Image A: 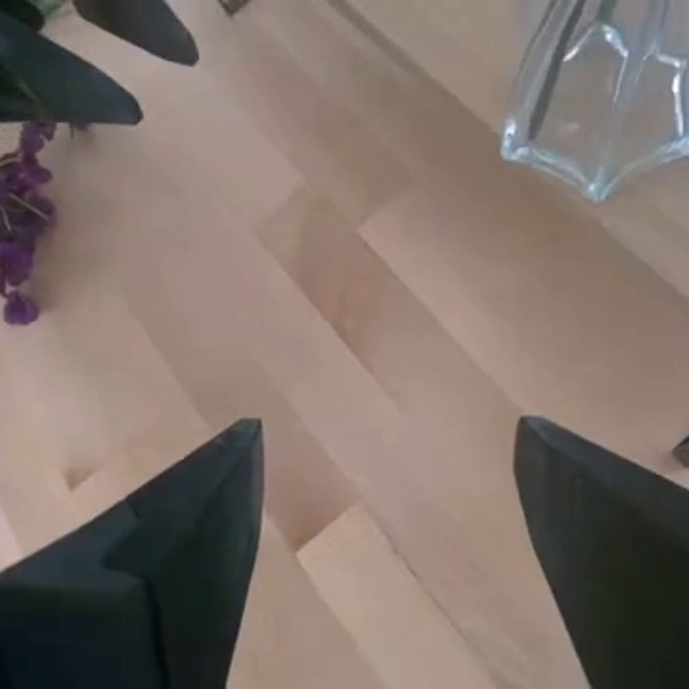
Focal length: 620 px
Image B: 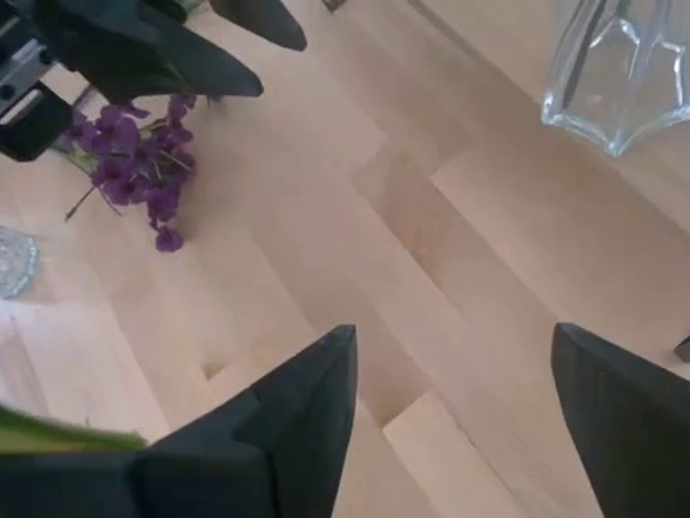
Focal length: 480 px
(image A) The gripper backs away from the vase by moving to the left.
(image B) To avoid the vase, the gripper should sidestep left.
